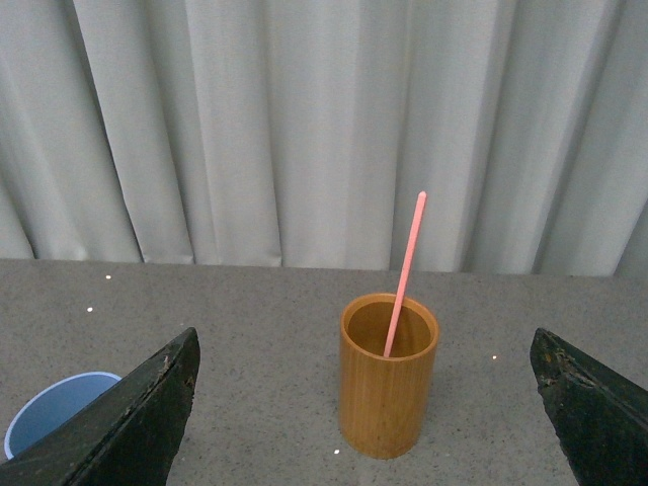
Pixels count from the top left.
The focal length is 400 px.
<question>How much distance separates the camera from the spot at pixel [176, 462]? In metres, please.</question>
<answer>0.363 m</answer>
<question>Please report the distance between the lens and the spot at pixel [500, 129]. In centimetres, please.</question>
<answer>56.7 cm</answer>
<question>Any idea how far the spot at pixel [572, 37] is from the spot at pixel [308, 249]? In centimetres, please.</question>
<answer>44.0 cm</answer>
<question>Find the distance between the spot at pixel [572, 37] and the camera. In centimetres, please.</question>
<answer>47.6 cm</answer>
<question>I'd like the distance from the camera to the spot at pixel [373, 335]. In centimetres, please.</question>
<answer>38.0 cm</answer>
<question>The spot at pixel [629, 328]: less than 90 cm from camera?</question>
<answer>yes</answer>
